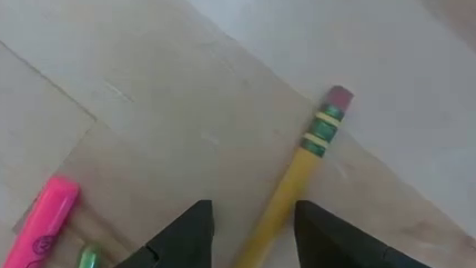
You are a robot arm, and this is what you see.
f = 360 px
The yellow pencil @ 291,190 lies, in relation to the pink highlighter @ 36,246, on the right side of it in the image.
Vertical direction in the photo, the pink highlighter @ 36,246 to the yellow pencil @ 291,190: up.
